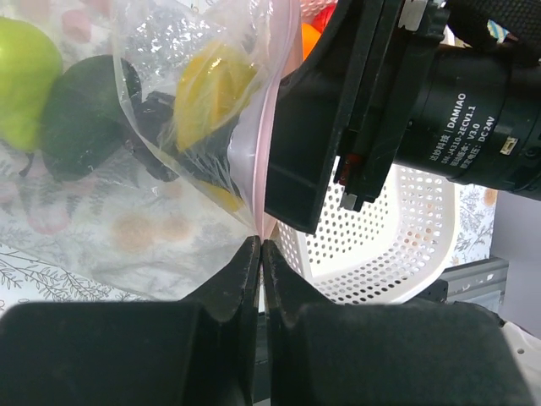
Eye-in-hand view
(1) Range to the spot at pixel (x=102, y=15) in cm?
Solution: Around 28.2 cm
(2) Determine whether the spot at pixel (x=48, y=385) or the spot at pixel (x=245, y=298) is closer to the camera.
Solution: The spot at pixel (x=48, y=385)
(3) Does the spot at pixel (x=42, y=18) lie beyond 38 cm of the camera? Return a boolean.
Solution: False
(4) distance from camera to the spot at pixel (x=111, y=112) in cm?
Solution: Around 26.4 cm
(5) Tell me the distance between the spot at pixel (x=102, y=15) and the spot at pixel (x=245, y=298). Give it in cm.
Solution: Around 30.4 cm
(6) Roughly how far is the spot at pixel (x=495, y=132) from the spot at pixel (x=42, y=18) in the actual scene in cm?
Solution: Around 32.0 cm
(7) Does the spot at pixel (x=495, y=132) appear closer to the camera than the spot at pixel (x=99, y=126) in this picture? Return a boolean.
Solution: True
